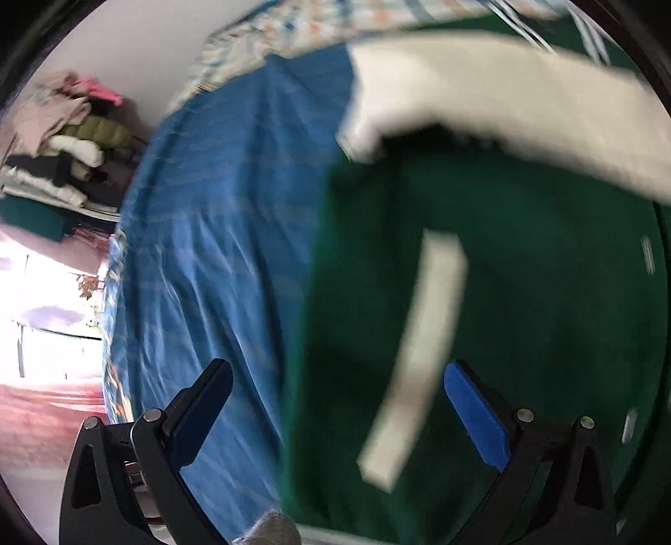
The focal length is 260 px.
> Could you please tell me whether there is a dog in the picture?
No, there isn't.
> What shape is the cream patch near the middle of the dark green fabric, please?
A long, narrow rectangle
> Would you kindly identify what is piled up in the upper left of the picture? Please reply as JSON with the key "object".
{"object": "pile of clothes"}
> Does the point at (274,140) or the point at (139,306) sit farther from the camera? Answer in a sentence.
Ranking the point at (274,140) and the point at (139,306) by depth, the farther comes out as the point at (139,306).
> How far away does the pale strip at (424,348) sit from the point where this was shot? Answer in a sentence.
Seen from the camera, the pale strip at (424,348) lies at a depth of 16 centimetres.
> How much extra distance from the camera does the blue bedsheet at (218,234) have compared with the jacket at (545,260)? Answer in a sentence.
Depth-wise, the blue bedsheet at (218,234) exceeds the jacket at (545,260) by 13 centimetres.
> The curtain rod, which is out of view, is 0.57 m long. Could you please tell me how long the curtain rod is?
0.57 m
